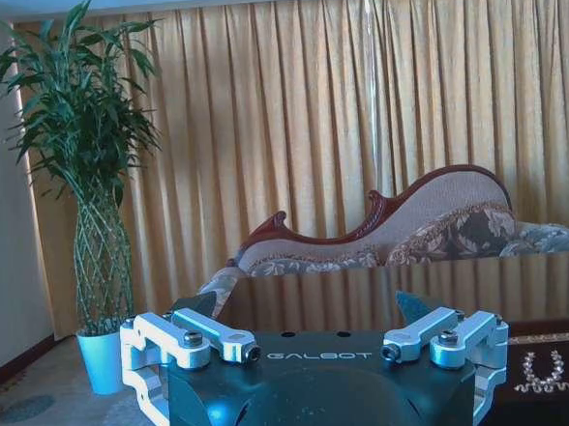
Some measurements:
Could you figure out which of the spot at pixel (338, 107) and the spot at pixel (330, 265) is farther away?
spot at pixel (338, 107)
Which of these is closer to the viewer: the spot at pixel (429, 127) or the spot at pixel (406, 248)?
spot at pixel (406, 248)
Say the depth of the spot at pixel (210, 81). I need it in metres.
2.73
Camera distance of the spot at pixel (490, 268) (metres)?
0.95
What's the as-the-crow-flies distance from the spot at pixel (338, 107) to the spot at pixel (490, 268) (metres)?
2.00
Can you estimate how far the spot at pixel (210, 81) is from the spot at pixel (429, 127) (metres)?
1.62
Tell me if the spot at pixel (72, 156) is beyond 0.9 m from the camera. Answer yes or no.
yes
